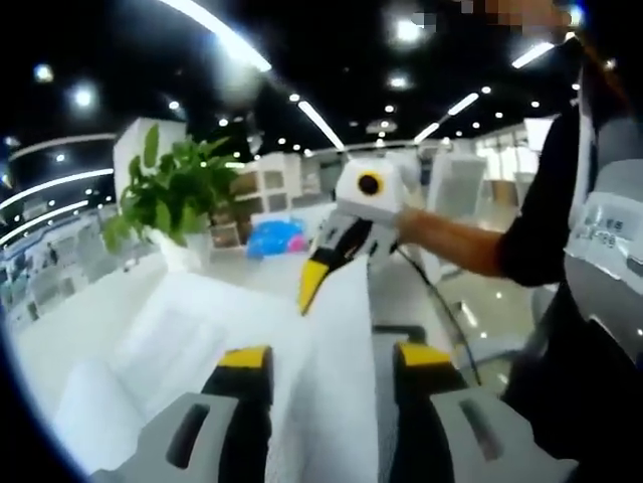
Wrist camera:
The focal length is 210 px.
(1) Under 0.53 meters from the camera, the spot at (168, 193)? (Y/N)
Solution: Y
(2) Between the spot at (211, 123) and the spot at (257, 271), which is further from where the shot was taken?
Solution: Comparing the spot at (257, 271) with the spot at (211, 123), the object at greater depth is the spot at (211, 123).
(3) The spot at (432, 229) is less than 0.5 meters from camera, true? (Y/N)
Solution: Y
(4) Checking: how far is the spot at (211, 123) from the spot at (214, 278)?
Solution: The distance of the spot at (211, 123) from the spot at (214, 278) is about 4.25 meters.
